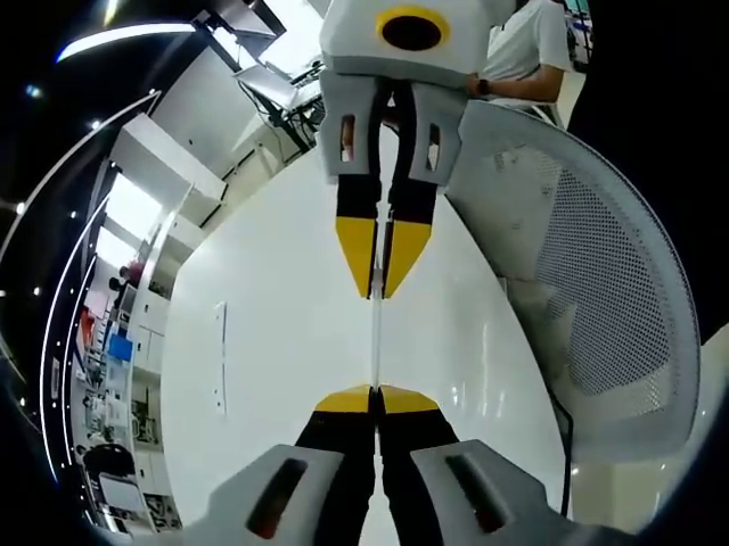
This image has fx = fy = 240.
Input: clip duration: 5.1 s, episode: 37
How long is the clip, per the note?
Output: The clip is 5.1 s long.
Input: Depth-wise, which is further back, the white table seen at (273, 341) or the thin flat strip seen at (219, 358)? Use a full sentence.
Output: Comparing the thin flat strip seen at (219, 358) and the white table seen at (273, 341), the more distant object is the thin flat strip.
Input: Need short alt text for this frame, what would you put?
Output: Two grippers holding a thin strip over a table
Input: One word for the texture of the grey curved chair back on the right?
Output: Mesh
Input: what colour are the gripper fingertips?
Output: The fingertips are yellow.
